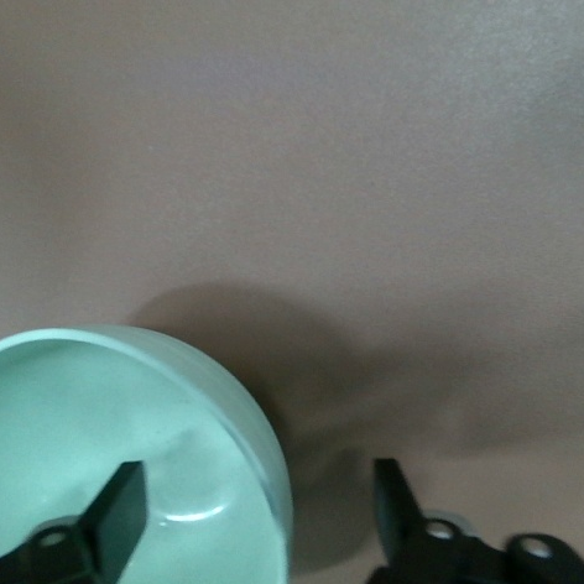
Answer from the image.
- How far past the fingertips, in the pointing direction, is the green bowl at (81, 447)?
- approx. 1.0 inches
- Looking at the gripper, is the green bowl at (81, 447) off to its left or its right?
- left
